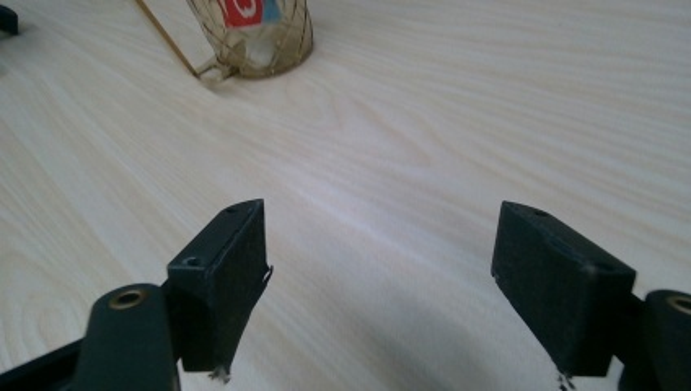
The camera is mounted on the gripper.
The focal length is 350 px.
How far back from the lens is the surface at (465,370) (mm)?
122mm.
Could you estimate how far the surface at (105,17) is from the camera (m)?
0.353m.
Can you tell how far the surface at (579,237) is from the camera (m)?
0.077m.
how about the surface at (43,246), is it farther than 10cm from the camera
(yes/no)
Yes.
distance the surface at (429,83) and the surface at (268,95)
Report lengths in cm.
10.3cm.
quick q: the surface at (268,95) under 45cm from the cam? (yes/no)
Yes.
